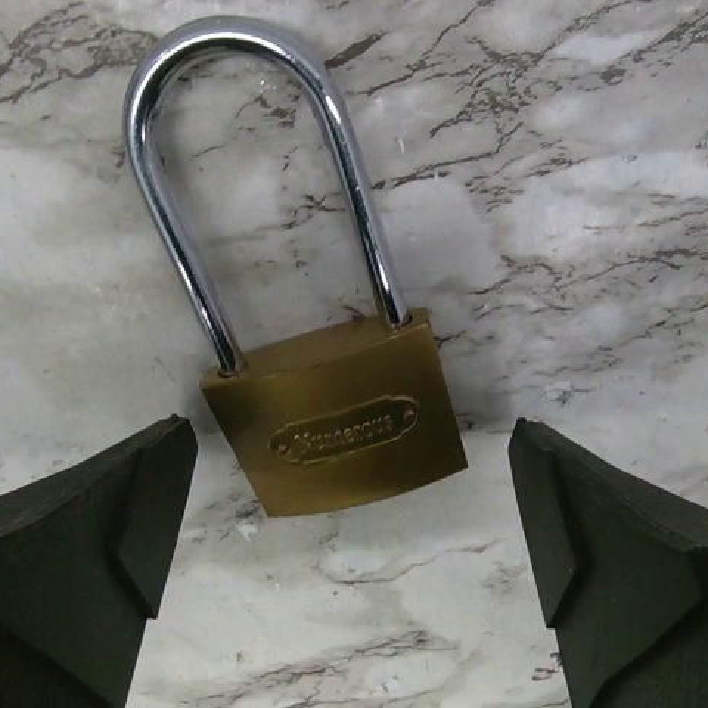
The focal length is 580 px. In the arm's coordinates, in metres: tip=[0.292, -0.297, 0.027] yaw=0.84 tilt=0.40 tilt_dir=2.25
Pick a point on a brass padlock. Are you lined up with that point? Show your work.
Brass padlock: pixel (335, 416)
Spot straight below the gripper: (352, 434)
Error right in the picture ≈ -0.003 m
Error up in the picture ≈ 0.009 m
Picture right, in the arm's axes = (cos(yaw), sin(yaw)) = (cos(0.84), sin(0.84)) = (0.667, 0.745)
Picture up, in the arm's axes = (-sin(yaw), cos(yaw)) = (-0.745, 0.667)
Move = error right · picture right + error up · picture up = -0.003 · (0.667, 0.745) + 0.009 · (-0.745, 0.667) = (-0.009, 0.004) m
Target = tip + move = (0.292, -0.297) + (-0.009, 0.004) = (0.283, -0.293) m
Length of the move = √((-0.009)² + 0.004²) = 0.010 m
Lined up (within 0.02 m)? 0.010 < 0.02, so yes
